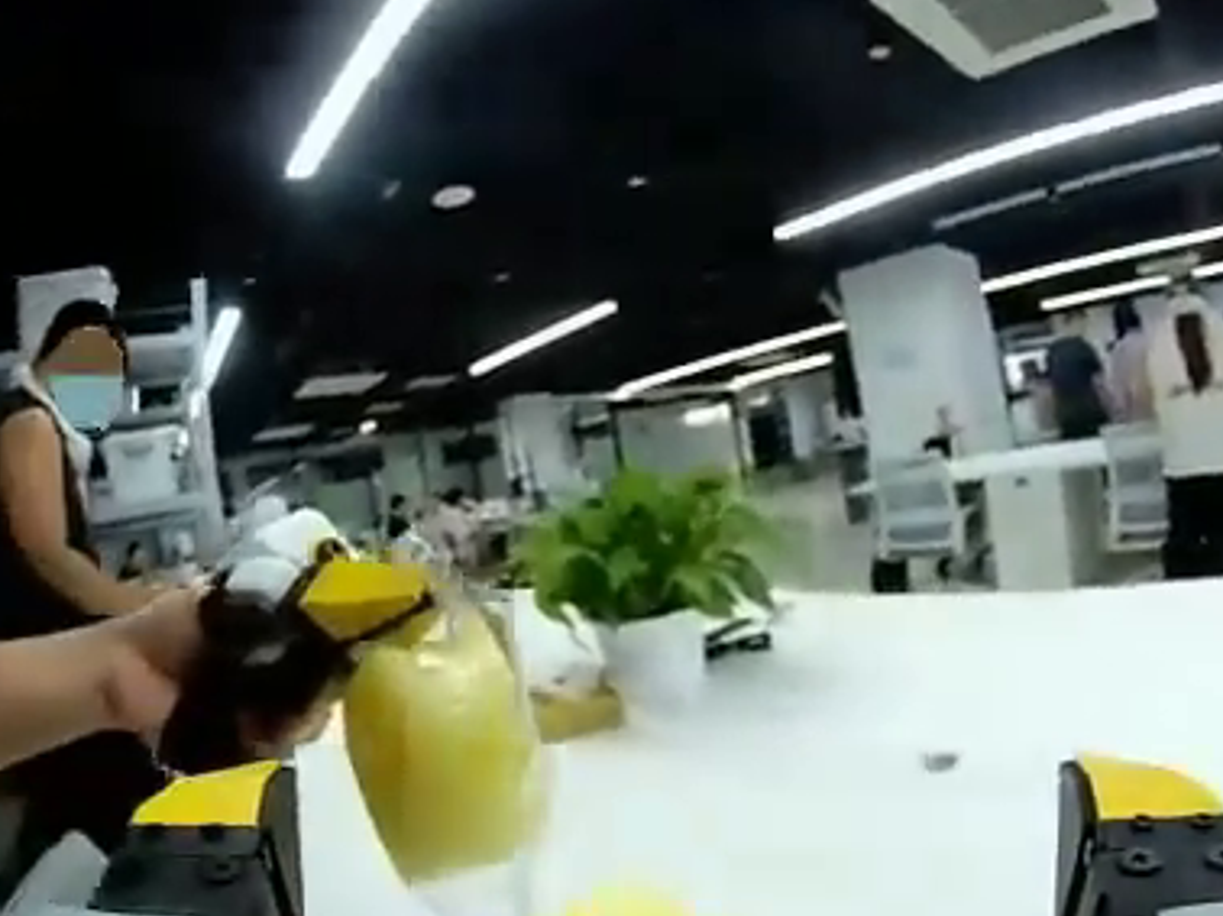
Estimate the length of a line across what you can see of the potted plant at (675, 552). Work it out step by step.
Physical span: about 25.0 cm
Endpoints: (600, 623), (738, 495)
Apparent span = sqrt((738 - 600)^2 + (623 - 495)^2) = 188 px
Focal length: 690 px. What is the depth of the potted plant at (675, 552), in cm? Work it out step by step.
Distance from the camera = focal length * physical span / apparent span = 690 * 25.0 / 188 = 91.8 cm
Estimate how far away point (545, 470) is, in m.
5.496
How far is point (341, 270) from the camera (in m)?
3.906
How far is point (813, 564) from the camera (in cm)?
505.1
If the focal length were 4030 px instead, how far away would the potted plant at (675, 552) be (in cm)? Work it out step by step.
Distance from the camera = focal length * physical span / apparent span = 4030 * 25.0 / 188 = 535.9 cm
